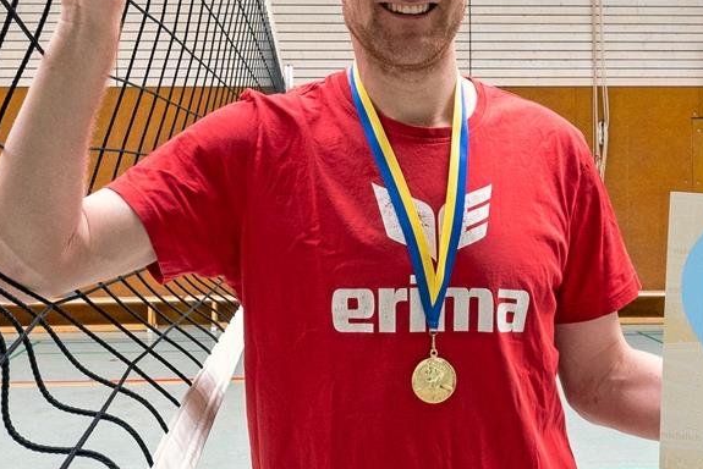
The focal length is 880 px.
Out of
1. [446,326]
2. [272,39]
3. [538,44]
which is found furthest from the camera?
[538,44]

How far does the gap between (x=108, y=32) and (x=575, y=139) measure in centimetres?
79

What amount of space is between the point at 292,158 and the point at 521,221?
36cm

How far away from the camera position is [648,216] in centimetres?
989

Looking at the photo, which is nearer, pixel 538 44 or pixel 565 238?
pixel 565 238

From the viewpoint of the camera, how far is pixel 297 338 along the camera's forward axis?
1.27 m

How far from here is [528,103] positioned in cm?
152

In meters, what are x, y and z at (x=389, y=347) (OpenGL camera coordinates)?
(0.05, -0.16, -1.25)

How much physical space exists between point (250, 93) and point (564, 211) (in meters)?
0.53

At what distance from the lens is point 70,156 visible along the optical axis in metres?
1.01

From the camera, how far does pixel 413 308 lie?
1.25m

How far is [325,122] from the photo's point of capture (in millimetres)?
1373

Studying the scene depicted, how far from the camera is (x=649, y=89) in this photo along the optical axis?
9.94 metres

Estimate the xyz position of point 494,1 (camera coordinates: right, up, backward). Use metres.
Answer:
(1.65, 2.68, -9.99)

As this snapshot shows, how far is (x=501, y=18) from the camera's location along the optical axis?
9.99m

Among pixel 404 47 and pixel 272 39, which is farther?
pixel 272 39

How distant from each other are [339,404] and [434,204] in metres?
0.33

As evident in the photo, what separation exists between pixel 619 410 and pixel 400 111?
1.97 feet

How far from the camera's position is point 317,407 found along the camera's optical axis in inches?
49.2

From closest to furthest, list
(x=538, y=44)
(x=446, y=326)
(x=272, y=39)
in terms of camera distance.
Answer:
(x=446, y=326), (x=272, y=39), (x=538, y=44)

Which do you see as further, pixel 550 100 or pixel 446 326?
pixel 550 100

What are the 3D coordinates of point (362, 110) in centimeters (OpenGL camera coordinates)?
(2, 19, -137)

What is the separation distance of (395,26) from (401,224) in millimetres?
288
